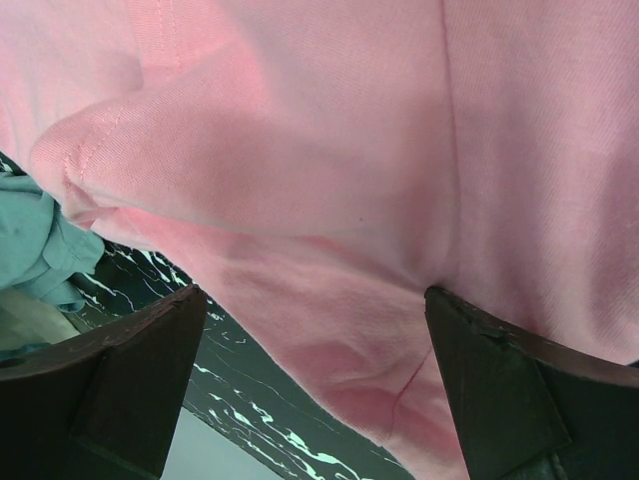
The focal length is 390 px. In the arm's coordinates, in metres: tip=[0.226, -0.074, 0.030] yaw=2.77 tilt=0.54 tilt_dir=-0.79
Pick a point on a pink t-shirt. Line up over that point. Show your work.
Pink t-shirt: at (331, 159)
Going straight down, the gripper lands at: (320, 289)
Offset right in the image: about -0.001 m
Offset up in the image: about 0.050 m
Image right, in the arm's axes = (cos(yaw), sin(yaw)) = (cos(2.77), sin(2.77)) = (-0.932, 0.363)
Image up, in the arm's axes = (-sin(yaw), cos(yaw)) = (-0.363, -0.932)
Move = offset right * image right + offset up * image up = -0.001 * (-0.932, 0.363) + 0.050 * (-0.363, -0.932) = (-0.017, -0.047) m
Target = tip + move = (0.226, -0.074) + (-0.017, -0.047) = (0.209, -0.121) m
Distance to move = sqrt((-0.017)^2 + (-0.047)^2) = 0.050 m
Already lined up (within 0.02 m)? 0.050 >= 0.02, so no
